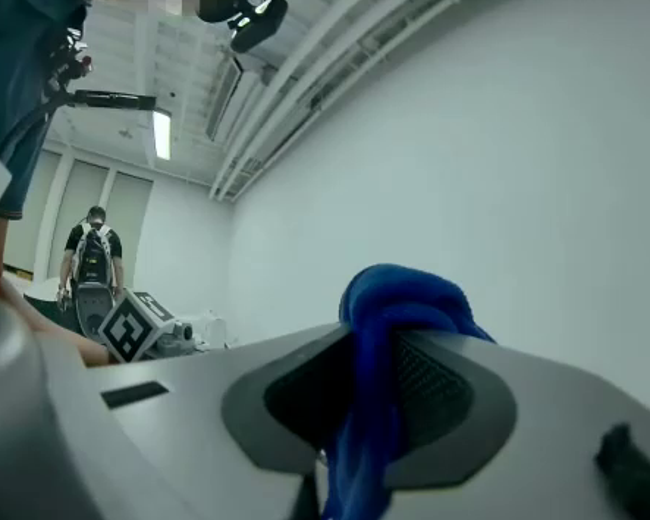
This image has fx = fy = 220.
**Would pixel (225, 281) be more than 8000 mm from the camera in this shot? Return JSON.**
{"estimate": false}

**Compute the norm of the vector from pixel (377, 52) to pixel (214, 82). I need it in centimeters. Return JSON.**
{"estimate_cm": 170.8}

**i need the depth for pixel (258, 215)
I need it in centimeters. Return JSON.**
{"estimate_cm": 273.0}

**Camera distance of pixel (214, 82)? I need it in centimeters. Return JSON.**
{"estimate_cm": 172.9}

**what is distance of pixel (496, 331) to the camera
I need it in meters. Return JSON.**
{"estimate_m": 0.582}

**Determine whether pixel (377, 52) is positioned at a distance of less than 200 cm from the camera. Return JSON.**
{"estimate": true}

